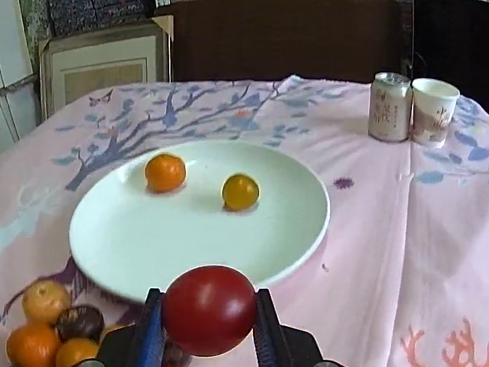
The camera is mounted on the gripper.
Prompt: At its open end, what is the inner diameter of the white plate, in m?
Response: 0.244

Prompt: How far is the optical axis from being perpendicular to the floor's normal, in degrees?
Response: 33

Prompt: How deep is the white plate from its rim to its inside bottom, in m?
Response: 0.029

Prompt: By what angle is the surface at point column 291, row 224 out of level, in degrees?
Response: 26

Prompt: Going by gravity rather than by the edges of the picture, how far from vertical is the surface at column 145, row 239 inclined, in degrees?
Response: 89

